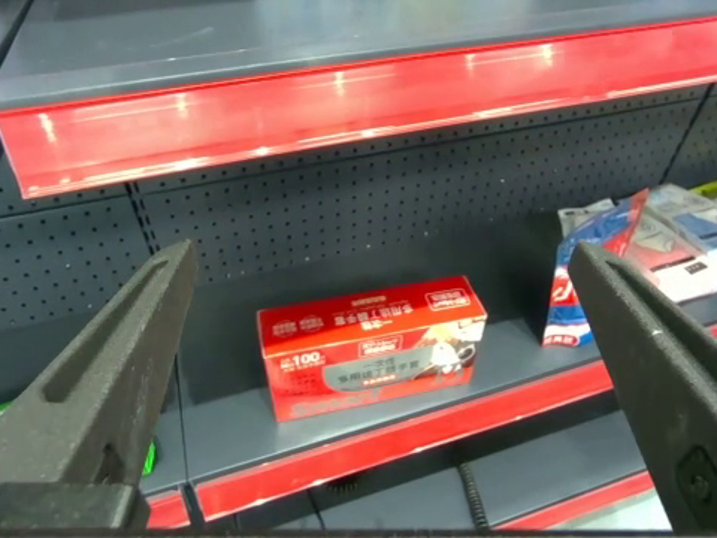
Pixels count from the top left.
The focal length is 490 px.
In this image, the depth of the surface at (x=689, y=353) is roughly 9.3 centimetres.
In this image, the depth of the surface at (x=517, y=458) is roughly 93.5 centimetres.
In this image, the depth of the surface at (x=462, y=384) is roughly 59.9 centimetres.
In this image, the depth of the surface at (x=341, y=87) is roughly 25.9 centimetres.
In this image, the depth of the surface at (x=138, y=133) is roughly 23.7 centimetres.
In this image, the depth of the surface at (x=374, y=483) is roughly 89.9 centimetres.
